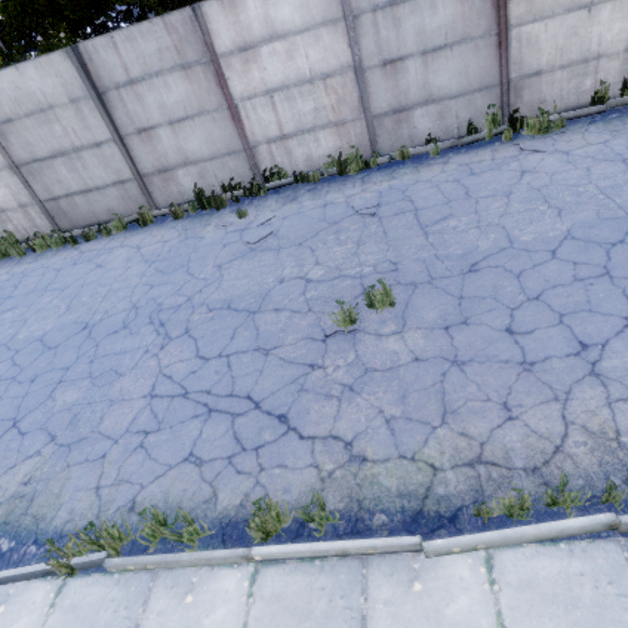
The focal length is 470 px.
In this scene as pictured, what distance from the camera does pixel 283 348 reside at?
652cm

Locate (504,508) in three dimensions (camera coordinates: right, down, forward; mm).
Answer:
(1595, 1633, 3762)

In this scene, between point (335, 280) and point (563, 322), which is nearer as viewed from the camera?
point (563, 322)

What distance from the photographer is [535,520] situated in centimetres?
369

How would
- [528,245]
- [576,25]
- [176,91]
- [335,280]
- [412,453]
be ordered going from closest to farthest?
[412,453], [528,245], [335,280], [576,25], [176,91]

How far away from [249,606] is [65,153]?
459 inches

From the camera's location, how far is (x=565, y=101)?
33.4ft

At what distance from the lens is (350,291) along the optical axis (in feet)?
23.6

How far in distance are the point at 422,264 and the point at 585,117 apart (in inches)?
227

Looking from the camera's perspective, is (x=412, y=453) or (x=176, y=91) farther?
(x=176, y=91)

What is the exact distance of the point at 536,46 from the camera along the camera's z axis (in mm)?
9596

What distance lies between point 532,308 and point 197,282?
577cm

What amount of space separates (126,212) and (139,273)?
3.68 metres

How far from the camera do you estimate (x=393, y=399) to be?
520cm

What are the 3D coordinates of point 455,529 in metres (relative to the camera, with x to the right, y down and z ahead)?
(1.20, 1.83, 3.83)

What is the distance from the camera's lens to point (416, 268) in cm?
715

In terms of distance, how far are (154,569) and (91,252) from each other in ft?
29.7

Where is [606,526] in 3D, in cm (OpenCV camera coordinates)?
(226, 165, 342)

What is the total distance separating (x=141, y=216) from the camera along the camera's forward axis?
11.9 meters

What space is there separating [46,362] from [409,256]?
622cm

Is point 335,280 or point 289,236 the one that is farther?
point 289,236

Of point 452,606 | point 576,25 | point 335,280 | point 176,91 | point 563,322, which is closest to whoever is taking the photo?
point 452,606

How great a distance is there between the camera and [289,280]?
26.1 feet
